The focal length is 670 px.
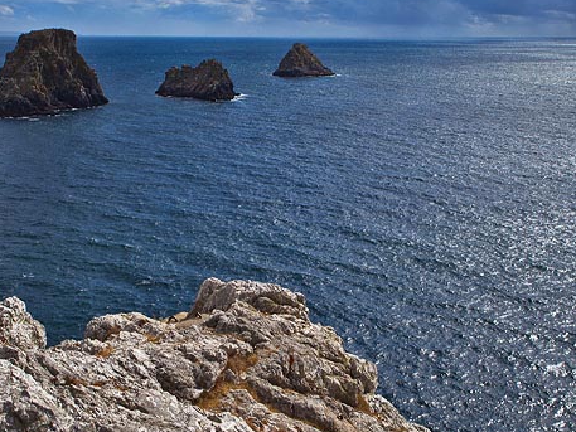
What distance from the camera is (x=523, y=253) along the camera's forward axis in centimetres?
6671

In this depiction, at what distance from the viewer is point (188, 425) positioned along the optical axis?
752 inches

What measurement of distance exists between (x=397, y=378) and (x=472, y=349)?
6988mm

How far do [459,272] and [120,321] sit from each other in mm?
40217

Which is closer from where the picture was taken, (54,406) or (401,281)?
(54,406)

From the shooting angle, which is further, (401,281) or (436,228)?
(436,228)

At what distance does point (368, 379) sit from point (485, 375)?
20458mm

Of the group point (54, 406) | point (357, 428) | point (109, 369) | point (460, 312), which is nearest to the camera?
point (54, 406)

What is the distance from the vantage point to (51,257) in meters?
66.6

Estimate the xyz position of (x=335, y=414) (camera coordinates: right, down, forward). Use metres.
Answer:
(1.66, 7.06, 24.53)

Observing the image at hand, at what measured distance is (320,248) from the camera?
6811cm

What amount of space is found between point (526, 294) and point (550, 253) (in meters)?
10.7

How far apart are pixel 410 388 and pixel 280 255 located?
24.0 meters

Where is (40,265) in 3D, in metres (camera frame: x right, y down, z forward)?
(-24.10, 4.74, 64.54)

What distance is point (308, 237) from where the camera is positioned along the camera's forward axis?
71.4 m

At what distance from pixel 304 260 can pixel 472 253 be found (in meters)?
16.5

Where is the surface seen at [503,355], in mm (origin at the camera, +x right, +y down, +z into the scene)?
(15218, 9846, 49199)

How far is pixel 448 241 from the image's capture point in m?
70.0

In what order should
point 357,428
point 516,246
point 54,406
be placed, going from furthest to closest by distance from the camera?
point 516,246
point 357,428
point 54,406

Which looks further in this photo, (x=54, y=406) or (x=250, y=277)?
(x=250, y=277)

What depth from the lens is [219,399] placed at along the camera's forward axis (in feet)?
75.4

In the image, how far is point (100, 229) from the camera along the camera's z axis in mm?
74814

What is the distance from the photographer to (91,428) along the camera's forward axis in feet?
55.4
